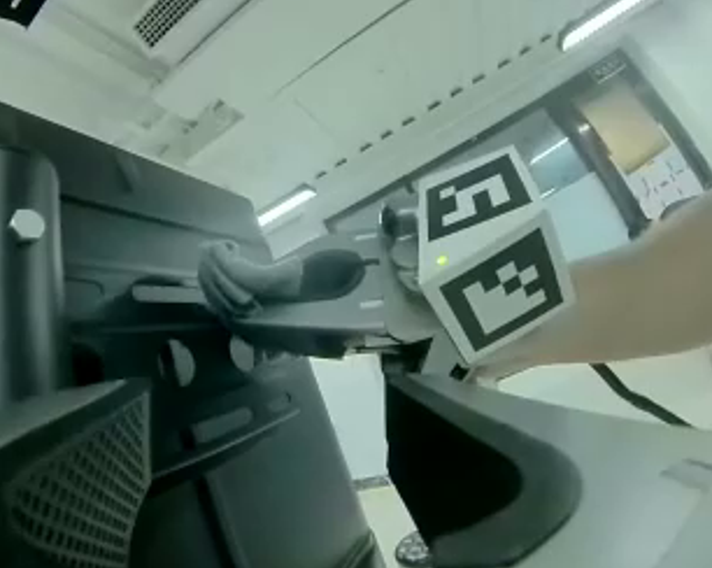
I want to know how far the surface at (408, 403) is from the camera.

86 millimeters

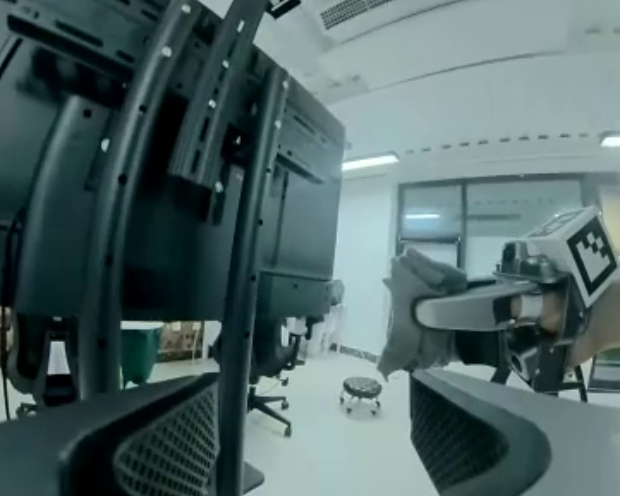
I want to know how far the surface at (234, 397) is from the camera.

375 millimeters

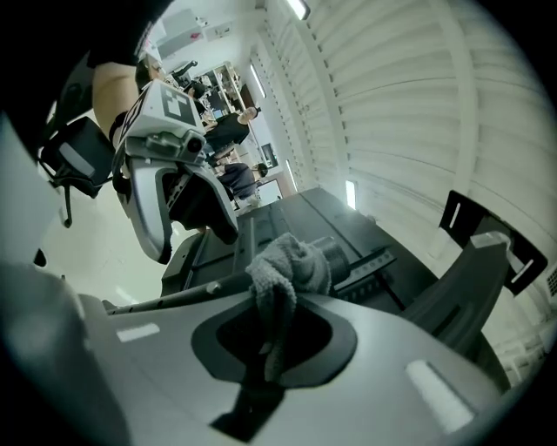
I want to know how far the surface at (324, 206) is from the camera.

441 millimeters

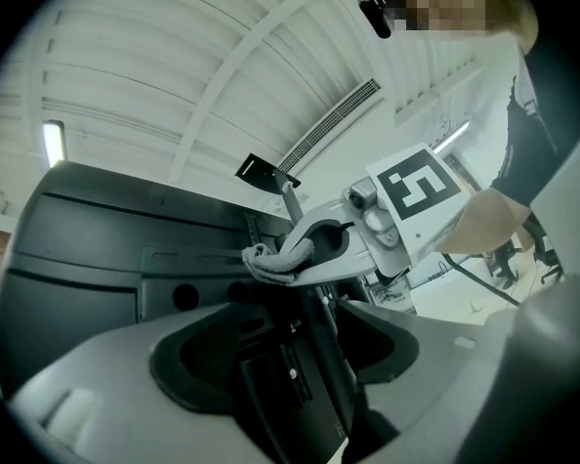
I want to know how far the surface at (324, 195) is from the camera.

2750 millimeters

